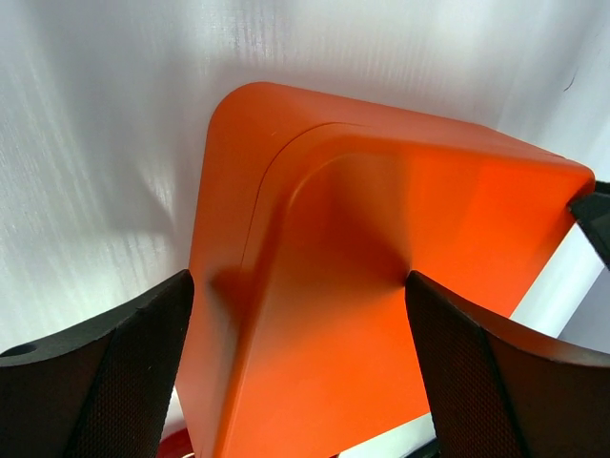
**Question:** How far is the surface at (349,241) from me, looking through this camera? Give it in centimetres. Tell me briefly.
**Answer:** The distance between the lens and the surface at (349,241) is 11.7 centimetres.

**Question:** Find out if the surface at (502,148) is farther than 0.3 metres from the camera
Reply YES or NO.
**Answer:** NO

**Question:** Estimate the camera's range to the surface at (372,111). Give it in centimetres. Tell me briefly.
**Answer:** Seen from the camera, the surface at (372,111) lies at a depth of 14.6 centimetres.

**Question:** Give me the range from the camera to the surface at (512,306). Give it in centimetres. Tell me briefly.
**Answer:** From the lens, the surface at (512,306) is about 21.0 centimetres away.

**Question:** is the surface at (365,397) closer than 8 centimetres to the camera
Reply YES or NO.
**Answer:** NO

